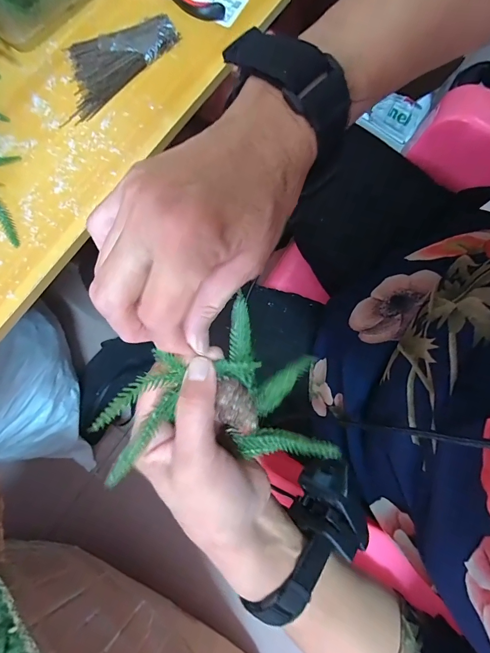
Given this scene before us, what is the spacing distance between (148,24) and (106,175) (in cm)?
17.3

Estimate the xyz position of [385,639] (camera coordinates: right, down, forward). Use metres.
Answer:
(0.094, 0.209, 0.234)

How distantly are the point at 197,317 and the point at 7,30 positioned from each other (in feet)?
1.39

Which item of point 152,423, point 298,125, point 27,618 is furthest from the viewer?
point 27,618

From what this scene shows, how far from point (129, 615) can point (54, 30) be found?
0.74 metres

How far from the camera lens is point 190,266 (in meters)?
0.14

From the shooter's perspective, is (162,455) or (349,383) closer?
(162,455)

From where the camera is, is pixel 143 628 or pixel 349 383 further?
pixel 143 628

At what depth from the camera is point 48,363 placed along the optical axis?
0.64 metres

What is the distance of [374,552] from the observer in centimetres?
29.0

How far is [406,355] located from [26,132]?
43.4 centimetres

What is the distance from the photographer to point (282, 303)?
1.410 feet

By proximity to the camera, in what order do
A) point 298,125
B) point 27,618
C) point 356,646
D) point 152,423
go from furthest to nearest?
point 27,618 > point 356,646 > point 152,423 > point 298,125

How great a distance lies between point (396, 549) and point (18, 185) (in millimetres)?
489

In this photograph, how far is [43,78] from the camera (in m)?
0.35

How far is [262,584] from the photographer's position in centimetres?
19.7

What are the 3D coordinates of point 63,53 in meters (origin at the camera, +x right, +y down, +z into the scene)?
(-0.203, -0.305, 0.359)

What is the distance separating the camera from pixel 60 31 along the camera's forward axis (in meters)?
0.36

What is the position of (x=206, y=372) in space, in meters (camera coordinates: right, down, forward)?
(-0.021, 0.025, 0.183)

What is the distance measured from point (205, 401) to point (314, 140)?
138 mm

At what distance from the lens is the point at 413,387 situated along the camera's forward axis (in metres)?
0.26

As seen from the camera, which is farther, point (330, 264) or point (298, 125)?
point (330, 264)

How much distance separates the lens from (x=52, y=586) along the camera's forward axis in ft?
1.26
